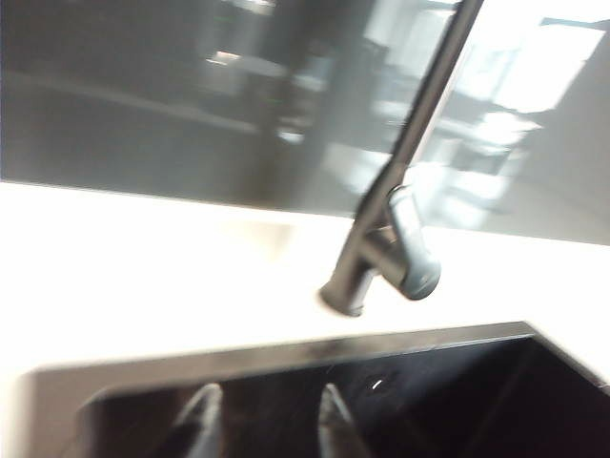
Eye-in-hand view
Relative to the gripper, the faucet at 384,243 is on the right.
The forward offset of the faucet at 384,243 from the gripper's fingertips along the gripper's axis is 23.3 centimeters.
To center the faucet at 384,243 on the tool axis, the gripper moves 6.4 centimeters to the right and 9.8 centimeters down.
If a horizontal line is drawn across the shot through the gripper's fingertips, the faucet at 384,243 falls above it.
